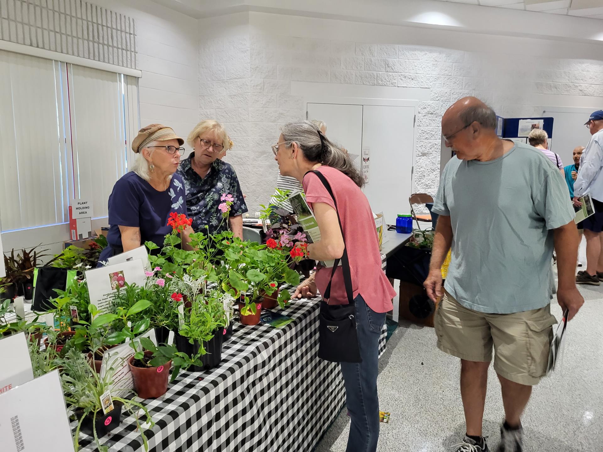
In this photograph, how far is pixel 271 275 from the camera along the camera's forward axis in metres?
1.70

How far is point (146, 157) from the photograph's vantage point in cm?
197

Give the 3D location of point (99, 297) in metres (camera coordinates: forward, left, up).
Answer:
(1.25, 0.59, -0.21)

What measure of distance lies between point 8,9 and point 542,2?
212 inches

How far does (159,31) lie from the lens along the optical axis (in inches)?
170

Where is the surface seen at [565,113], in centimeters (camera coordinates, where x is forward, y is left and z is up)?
(582, -358, 153)

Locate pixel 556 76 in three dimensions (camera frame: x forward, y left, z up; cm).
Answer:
(571, -339, 199)

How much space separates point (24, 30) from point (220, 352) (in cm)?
310

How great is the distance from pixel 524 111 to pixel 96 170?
17.1 ft

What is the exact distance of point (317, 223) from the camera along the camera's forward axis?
4.86 ft

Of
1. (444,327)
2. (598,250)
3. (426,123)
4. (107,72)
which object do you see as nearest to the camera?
(444,327)

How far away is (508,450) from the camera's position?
189 centimetres

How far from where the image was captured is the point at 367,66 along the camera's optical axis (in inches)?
200

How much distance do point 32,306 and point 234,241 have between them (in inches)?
34.2

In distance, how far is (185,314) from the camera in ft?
4.37

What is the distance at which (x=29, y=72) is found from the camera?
3238mm

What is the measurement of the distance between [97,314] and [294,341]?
2.53ft

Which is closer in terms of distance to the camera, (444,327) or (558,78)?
(444,327)

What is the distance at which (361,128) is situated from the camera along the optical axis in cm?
520

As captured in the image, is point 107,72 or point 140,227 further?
point 107,72

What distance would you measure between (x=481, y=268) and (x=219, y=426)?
3.70ft

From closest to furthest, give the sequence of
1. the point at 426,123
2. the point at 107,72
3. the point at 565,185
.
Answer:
the point at 565,185 < the point at 107,72 < the point at 426,123

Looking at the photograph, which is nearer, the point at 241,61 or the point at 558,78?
the point at 241,61
